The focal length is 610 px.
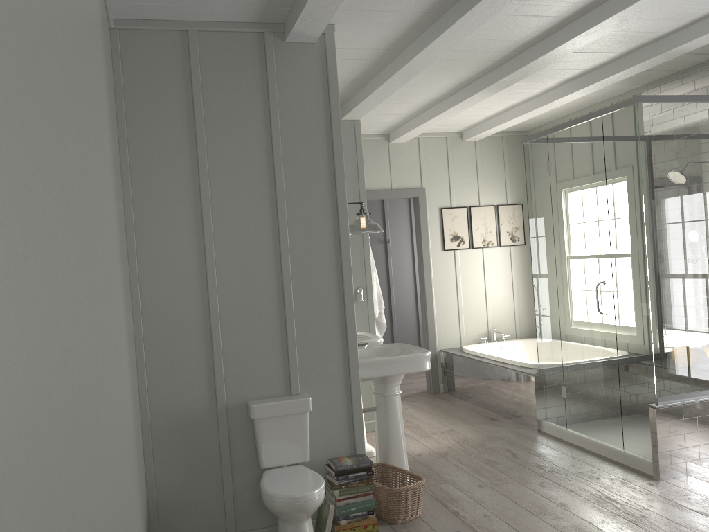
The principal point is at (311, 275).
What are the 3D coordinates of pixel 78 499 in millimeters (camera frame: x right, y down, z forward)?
(-338, 323, 886)

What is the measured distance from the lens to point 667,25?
3.76 metres

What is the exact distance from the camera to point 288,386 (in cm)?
331

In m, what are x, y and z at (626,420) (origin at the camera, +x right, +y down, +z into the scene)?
(2.08, 0.96, 4.05)

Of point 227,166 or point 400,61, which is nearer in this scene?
point 227,166

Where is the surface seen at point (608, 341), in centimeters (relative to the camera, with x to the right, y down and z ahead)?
(201, 45, 415)

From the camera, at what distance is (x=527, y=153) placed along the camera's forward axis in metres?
4.87

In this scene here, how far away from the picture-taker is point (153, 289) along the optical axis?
10.3 ft

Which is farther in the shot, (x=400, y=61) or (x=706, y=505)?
(x=400, y=61)

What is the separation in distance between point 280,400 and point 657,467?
7.90 feet

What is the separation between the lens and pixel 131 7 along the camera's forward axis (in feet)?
9.72

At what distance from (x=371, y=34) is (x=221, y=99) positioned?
1003mm

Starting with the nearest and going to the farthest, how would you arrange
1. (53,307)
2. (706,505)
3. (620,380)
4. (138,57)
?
(53,307), (138,57), (706,505), (620,380)

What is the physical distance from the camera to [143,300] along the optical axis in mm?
3120

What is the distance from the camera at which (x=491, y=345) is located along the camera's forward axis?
21.4 ft

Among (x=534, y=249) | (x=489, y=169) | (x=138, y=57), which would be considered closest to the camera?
(x=138, y=57)

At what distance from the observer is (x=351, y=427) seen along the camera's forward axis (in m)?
3.39

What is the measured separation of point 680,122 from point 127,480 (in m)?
3.83

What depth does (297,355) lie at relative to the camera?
3.32 meters

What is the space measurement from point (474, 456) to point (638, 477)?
3.47 feet

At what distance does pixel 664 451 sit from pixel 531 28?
2.68 meters

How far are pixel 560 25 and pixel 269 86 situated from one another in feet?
5.90

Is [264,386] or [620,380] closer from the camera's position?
[264,386]
